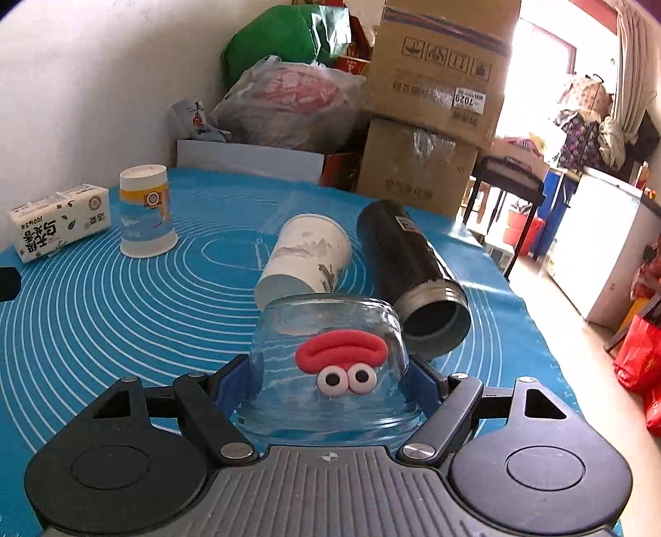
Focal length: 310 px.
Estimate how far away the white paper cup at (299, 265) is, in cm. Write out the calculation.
Real span ≈ 5.3 cm
Edges: (271, 253), (337, 283)
Span in pixels = √((337 - 271)² + (283 - 253)²) = 72 px
Distance from the camera = focal length × real span / span in pixels = 310 × 5.3 / 72 = 22.8 cm
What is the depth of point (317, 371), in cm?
9.9
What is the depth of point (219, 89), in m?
0.697
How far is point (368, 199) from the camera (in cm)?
56.3
